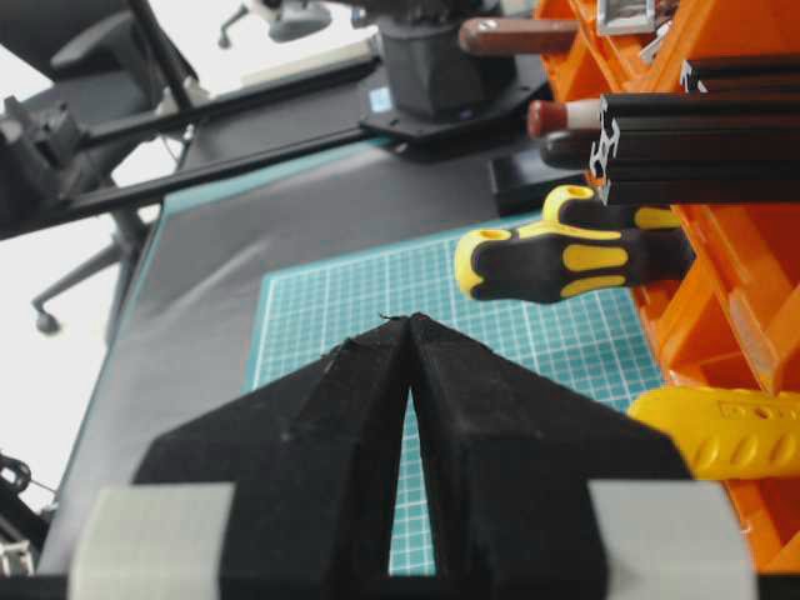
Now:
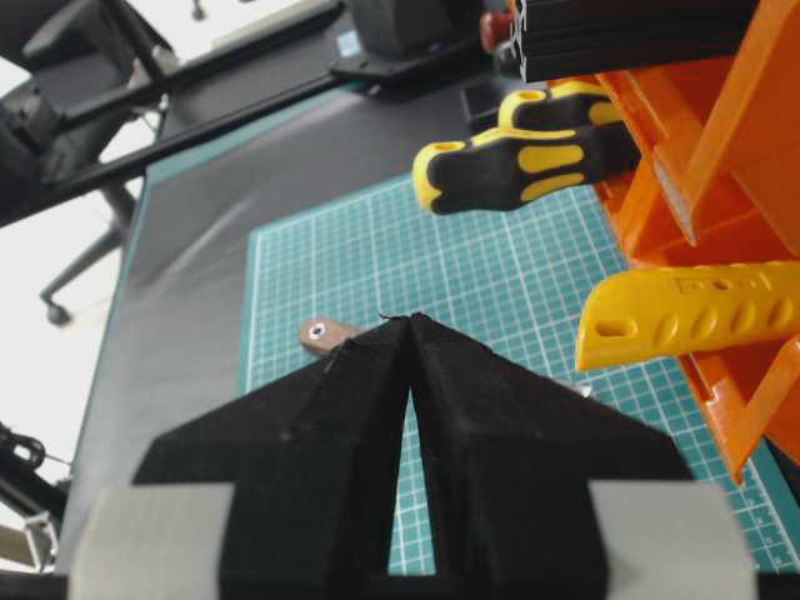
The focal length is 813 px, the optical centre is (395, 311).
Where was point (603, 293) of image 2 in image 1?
[644, 408]
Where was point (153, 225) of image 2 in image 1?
[165, 256]
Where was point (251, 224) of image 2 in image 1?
[266, 267]
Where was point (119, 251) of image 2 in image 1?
[118, 268]
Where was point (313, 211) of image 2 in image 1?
[329, 262]
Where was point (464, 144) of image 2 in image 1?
[510, 234]
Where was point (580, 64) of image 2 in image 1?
[663, 194]
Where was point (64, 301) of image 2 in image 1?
[55, 311]
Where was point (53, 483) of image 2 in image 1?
[36, 510]
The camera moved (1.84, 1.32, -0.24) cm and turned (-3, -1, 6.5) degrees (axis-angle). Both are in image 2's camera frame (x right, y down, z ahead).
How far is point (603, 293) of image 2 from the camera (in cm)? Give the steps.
In image 1: (644, 408)
Lens distortion: small
Without the rotation = (644, 408) rotated by (3, 1, -6.5) degrees = (666, 336)
Shift in x = 666 - 603 = 63 px
Pixels from centre = 666 - 395 = 271 px
Depth = (focal length * move right - pixels from centre * move ahead) / shift = (813 * 1.84 - 271 * (-0.24)) / 63 = (1495.92 - (-65.04)) / 63 = 1560.96 / 63 = 24.8 cm
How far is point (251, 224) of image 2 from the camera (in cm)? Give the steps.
In image 1: (266, 267)
Lens distortion: small
Without the rotation = (266, 267) rotated by (3, 1, -6.5) degrees = (273, 239)
Shift in x = 273 - 251 = 22 px
Pixels from centre = 273 - 395 = -122 px
Depth = (focal length * move right - pixels from centre * move ahead) / shift = (813 * 1.84 - (-122) * (-0.24)) / 22 = (1495.92 - 29.28) / 22 = 1466.64 / 22 = 66.7 cm
